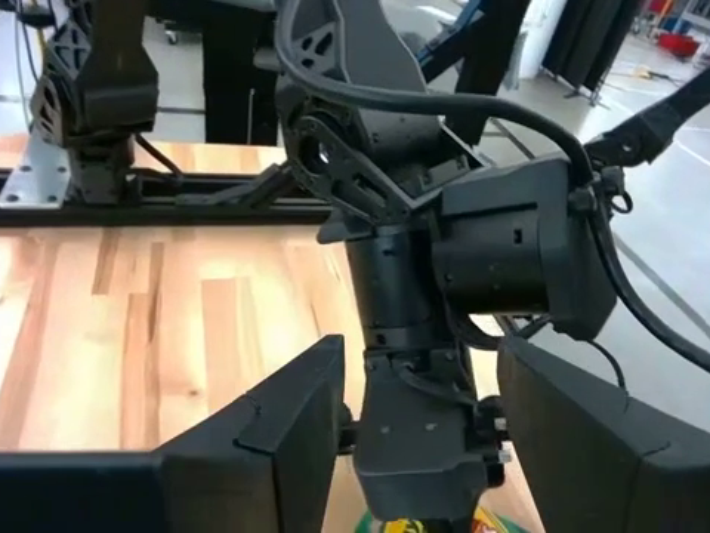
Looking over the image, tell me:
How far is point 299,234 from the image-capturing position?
0.521 m

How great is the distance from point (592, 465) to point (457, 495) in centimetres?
15.6

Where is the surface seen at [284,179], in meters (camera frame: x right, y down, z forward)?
(-0.071, -0.088, 0.491)

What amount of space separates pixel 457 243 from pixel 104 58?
32.2 cm

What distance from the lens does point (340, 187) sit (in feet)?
0.770

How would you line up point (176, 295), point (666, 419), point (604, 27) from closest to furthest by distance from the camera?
point (666, 419)
point (176, 295)
point (604, 27)

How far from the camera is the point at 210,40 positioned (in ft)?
2.432

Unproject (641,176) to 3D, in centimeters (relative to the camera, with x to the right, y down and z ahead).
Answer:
(184.2, -57.7, 298.0)

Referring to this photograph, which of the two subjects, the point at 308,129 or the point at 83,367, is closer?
the point at 308,129

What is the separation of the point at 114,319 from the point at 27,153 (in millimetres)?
239

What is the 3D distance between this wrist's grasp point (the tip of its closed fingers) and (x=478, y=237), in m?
0.115

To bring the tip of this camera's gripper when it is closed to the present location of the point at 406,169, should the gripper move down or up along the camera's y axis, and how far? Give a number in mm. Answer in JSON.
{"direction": "up", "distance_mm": 69}

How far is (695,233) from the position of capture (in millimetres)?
2538

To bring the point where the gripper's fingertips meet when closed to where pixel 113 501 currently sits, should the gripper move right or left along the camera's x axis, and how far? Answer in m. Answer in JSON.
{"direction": "left", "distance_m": 0.034}

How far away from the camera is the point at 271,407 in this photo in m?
0.071

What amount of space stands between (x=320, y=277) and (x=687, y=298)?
2.188 metres

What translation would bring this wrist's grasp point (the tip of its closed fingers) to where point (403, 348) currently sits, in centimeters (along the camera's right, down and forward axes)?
(0.9, 2.2, 13.7)

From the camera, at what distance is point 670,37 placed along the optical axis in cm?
518.1

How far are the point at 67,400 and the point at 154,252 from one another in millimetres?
164

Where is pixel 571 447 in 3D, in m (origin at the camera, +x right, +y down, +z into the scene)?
(0.033, 0.028, 0.071)

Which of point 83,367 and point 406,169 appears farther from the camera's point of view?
point 83,367

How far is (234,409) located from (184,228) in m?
0.453

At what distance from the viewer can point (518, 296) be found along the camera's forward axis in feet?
0.670

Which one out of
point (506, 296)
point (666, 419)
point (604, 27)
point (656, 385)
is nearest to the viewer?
point (666, 419)

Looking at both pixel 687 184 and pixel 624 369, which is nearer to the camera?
pixel 624 369

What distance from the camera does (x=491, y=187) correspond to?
0.690 ft

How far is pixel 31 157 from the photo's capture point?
0.495m
